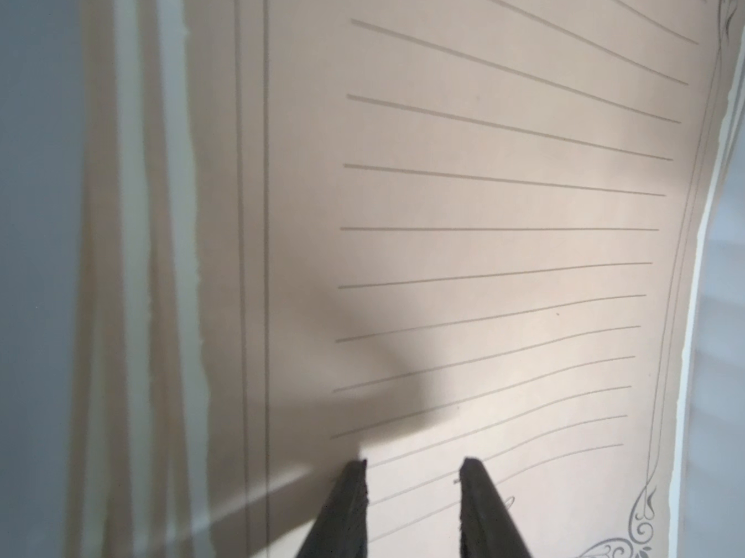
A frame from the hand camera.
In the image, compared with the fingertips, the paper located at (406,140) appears higher.
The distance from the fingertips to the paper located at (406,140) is 7.8 cm.
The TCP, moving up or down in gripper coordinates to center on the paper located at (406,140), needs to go 7.5 cm up.
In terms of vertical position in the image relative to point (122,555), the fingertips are further up.
